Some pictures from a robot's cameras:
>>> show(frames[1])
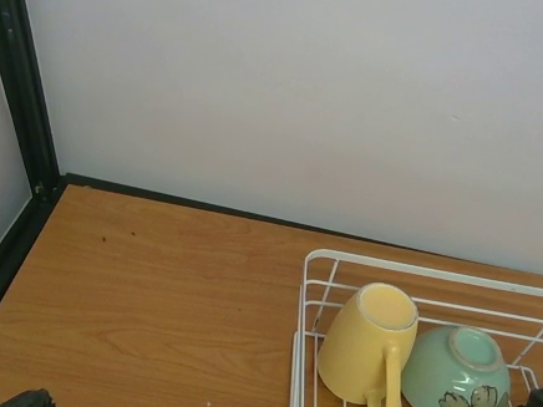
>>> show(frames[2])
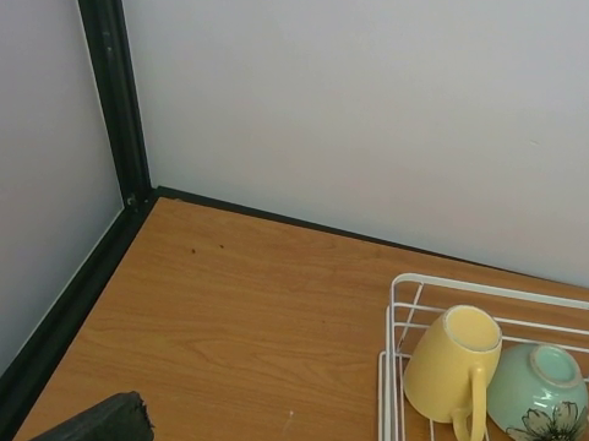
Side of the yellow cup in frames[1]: right.
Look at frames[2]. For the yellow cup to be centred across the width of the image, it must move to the left.
